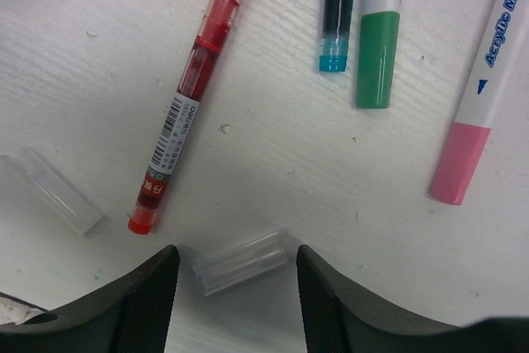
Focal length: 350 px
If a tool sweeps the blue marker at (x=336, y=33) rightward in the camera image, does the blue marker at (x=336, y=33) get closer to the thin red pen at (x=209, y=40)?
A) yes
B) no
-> B
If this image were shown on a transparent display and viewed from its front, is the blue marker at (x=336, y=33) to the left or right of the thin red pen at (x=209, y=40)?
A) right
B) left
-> A
